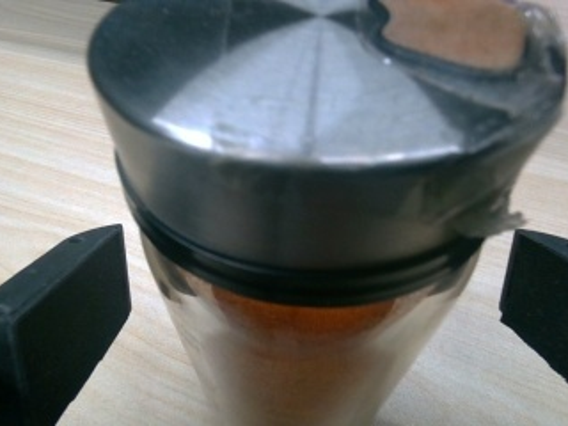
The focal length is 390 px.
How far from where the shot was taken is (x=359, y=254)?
0.05 m

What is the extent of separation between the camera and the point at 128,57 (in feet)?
0.17

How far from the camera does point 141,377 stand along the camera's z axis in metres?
0.15

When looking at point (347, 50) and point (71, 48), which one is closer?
point (347, 50)

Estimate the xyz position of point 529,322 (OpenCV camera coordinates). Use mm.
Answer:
(54, 24, 85)

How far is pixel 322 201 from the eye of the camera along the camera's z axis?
4.1cm

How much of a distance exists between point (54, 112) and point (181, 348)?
0.699 feet

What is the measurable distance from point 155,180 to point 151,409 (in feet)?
0.41

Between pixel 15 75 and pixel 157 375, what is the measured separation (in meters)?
0.29

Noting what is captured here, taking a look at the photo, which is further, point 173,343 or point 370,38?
point 173,343

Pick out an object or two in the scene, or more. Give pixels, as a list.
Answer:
- orange-powder jar (311, 354)

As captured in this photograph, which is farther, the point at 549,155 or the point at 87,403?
the point at 549,155

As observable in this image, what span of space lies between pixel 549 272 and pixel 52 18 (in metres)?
0.48

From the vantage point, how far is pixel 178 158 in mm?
42

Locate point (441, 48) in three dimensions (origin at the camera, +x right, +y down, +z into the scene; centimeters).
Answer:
(2.1, -2.2, 5.3)

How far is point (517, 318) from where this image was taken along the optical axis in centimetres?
8.8

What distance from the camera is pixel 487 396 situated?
0.15 m

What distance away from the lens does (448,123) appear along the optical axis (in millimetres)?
42
